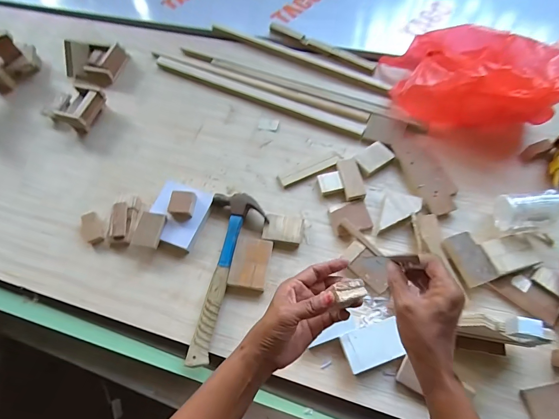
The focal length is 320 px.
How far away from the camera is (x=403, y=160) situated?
602 millimetres

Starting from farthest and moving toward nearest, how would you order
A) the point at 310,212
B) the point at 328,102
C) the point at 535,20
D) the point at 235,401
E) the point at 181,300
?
the point at 535,20 → the point at 328,102 → the point at 310,212 → the point at 181,300 → the point at 235,401

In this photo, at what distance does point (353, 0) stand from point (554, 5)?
3.106 feet

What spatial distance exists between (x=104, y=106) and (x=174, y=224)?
363 millimetres

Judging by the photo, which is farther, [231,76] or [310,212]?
[231,76]

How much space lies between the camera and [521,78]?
52.0 cm

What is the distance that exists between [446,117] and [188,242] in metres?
0.53

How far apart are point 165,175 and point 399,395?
550 mm

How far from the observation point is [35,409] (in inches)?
48.20

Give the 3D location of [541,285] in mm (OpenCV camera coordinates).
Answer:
(392, 114, 486)

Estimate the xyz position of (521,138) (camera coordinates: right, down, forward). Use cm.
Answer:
(45.0, -13.3, 60.5)

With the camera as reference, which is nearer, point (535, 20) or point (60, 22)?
point (60, 22)

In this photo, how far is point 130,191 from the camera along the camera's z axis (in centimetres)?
63.8

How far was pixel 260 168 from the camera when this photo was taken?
641 millimetres

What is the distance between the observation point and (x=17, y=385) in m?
1.21

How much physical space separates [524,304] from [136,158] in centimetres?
73.4

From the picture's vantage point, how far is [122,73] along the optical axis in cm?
78.9

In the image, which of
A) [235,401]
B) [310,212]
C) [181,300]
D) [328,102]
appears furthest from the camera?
[328,102]

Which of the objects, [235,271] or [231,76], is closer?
[235,271]

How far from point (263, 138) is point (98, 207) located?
0.34m

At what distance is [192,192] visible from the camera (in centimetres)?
58.6

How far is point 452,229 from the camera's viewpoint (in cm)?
54.2

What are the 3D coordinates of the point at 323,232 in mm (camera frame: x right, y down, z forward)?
(77, 41, 567)
